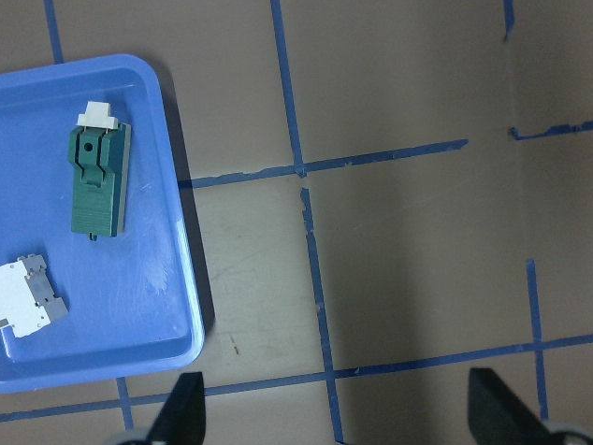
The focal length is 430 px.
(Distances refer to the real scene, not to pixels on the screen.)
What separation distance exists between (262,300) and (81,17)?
363 mm

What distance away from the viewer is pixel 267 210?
48.2 centimetres

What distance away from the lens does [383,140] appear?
1.555 feet

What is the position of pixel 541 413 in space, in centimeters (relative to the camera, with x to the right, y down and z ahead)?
(28.6, 22.4, 50.2)

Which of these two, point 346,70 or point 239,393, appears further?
point 239,393

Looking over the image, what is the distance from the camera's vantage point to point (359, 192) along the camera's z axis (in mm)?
479

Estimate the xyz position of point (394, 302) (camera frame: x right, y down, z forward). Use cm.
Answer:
(11.1, 9.1, 49.1)

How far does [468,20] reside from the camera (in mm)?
461

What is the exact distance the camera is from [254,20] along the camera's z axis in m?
0.46

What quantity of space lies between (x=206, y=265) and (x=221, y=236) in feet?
0.12

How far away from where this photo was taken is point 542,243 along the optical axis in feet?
1.59

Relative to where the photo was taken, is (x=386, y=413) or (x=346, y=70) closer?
(x=346, y=70)

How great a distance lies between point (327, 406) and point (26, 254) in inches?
15.07

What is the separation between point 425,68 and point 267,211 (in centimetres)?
23.0

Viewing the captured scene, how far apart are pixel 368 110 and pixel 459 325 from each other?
0.865ft

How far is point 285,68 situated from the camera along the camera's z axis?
467 millimetres

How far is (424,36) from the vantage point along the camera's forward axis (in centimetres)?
46.3

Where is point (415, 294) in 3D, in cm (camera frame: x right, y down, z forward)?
(13.5, 8.1, 49.0)

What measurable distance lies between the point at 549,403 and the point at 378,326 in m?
0.22

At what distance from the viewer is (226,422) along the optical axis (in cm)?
50.5
